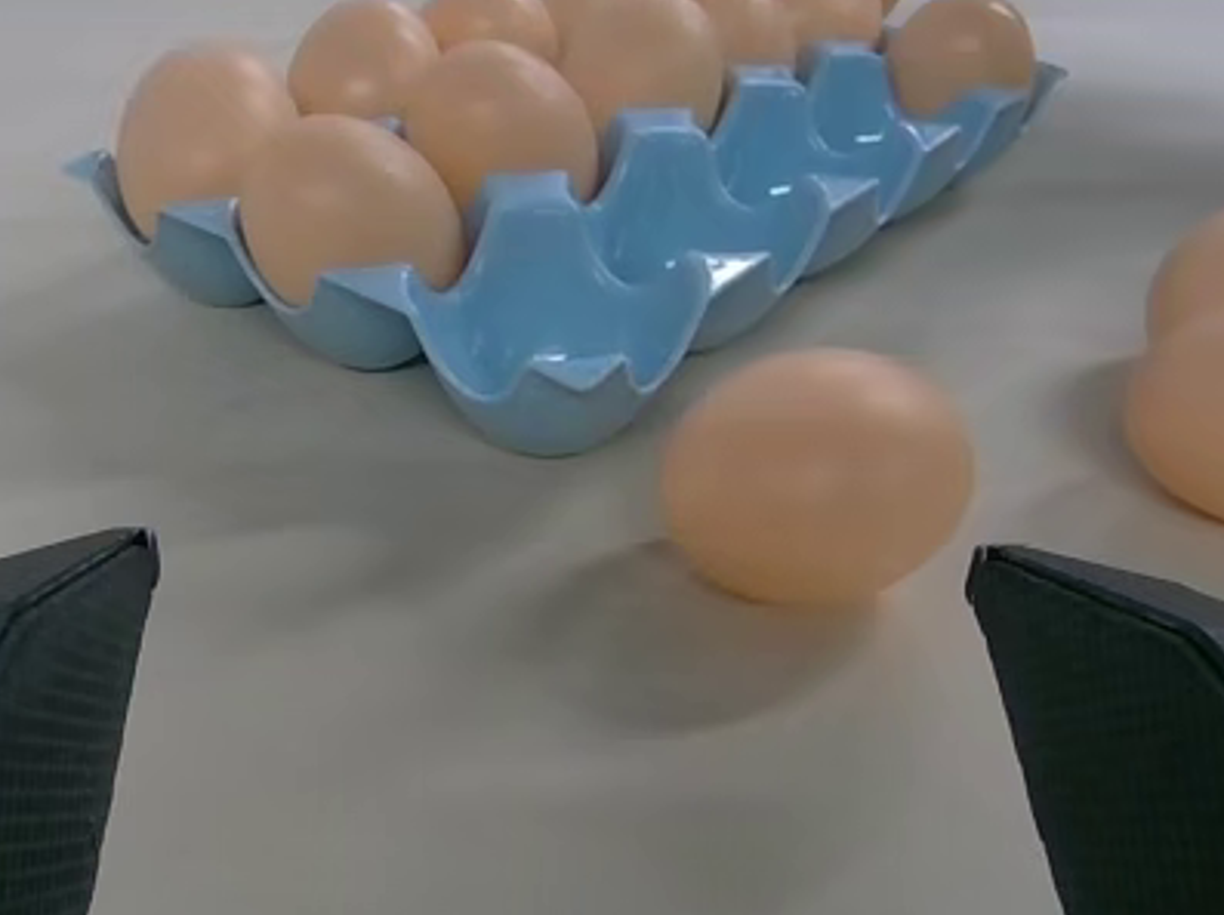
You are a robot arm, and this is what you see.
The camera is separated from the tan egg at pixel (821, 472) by 18 centimeters.
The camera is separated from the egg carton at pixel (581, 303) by 24 centimeters.
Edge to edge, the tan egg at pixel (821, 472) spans 5 centimeters.
